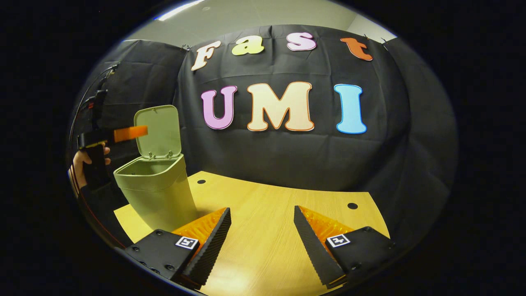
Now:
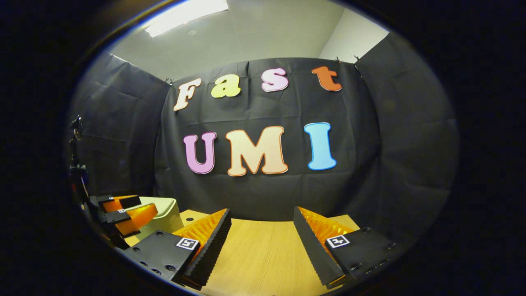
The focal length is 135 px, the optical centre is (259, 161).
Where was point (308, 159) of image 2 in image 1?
[337, 120]
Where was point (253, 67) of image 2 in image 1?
[277, 30]
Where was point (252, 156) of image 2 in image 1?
[275, 110]
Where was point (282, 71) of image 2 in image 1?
[309, 35]
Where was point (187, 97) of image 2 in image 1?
[206, 57]
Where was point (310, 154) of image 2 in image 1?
[339, 115]
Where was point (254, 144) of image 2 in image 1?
[279, 98]
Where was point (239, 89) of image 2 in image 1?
[262, 47]
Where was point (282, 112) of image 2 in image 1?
[309, 69]
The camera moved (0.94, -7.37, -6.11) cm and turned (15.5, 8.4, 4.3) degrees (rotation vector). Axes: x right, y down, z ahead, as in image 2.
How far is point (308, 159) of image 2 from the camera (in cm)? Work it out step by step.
Same point in image 1: (337, 120)
Lens distortion: too large to triangulate
Depth ≈ 70.6 cm
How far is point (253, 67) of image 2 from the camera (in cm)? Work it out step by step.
Same point in image 1: (277, 30)
Lens distortion: too large to triangulate
Depth ≈ 82.2 cm
